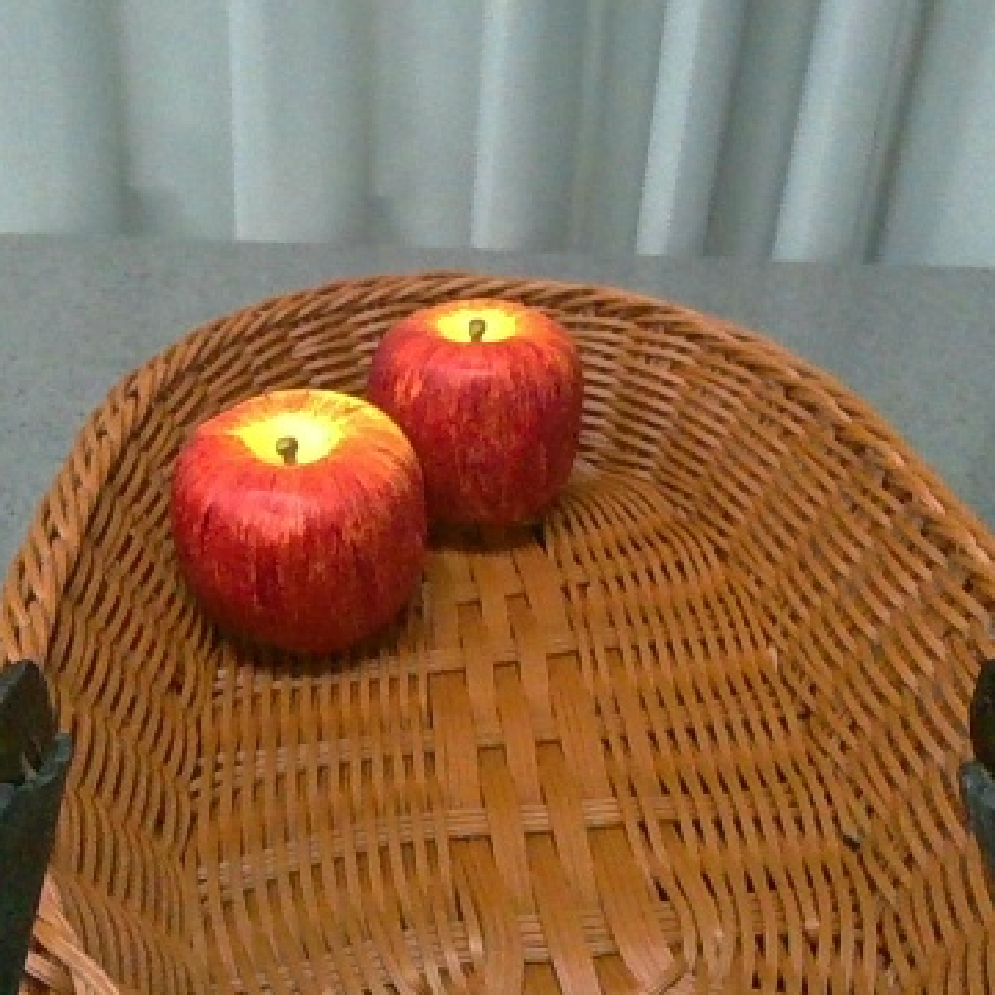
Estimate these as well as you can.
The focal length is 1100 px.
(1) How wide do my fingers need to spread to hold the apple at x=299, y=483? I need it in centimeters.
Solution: 6.7
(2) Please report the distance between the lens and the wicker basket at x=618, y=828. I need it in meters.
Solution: 0.260
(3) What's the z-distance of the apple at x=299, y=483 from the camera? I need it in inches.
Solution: 11.1
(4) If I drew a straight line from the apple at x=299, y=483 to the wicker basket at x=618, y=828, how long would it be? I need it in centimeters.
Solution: 11.4
